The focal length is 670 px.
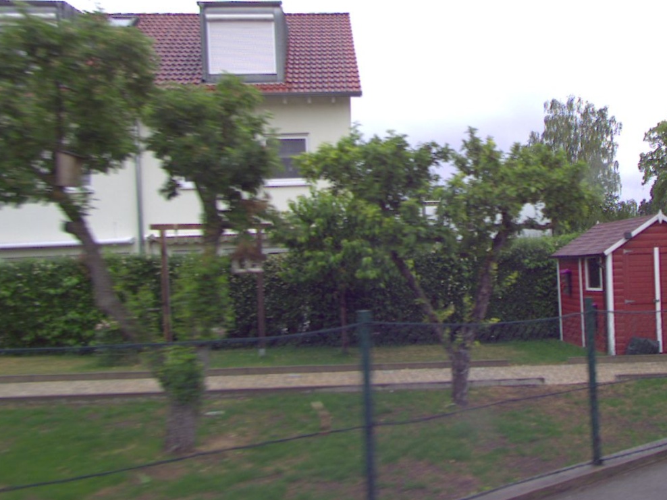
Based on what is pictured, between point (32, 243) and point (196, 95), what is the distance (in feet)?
41.1

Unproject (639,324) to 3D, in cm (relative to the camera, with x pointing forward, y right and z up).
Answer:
(1049, 504, -119)

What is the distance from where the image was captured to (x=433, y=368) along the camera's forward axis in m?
9.77

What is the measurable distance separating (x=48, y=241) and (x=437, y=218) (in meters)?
12.6

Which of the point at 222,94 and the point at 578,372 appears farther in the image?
the point at 578,372

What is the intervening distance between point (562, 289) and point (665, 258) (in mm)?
2546

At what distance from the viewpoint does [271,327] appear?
13.6 m

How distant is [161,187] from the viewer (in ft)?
20.1

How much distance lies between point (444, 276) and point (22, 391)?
7.59 metres

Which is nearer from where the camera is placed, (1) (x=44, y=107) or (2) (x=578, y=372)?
(1) (x=44, y=107)

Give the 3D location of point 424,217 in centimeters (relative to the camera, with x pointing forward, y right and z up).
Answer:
(792, 109, 37)

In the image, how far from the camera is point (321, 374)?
966 centimetres

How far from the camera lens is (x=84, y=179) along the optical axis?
586cm

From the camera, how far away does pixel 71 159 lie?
6.78 metres

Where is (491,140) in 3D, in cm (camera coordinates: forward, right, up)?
(797, 192, 128)

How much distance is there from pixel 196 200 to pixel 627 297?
1063 centimetres

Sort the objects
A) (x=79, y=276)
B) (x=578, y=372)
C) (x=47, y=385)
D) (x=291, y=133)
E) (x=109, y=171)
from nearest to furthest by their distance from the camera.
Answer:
(x=109, y=171)
(x=578, y=372)
(x=47, y=385)
(x=79, y=276)
(x=291, y=133)

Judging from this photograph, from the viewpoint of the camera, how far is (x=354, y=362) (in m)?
10.1

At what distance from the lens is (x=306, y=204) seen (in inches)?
439

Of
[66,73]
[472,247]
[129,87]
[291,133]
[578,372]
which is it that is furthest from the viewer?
[291,133]

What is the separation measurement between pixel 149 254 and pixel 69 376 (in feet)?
12.0

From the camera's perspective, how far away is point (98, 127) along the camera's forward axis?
18.9 ft
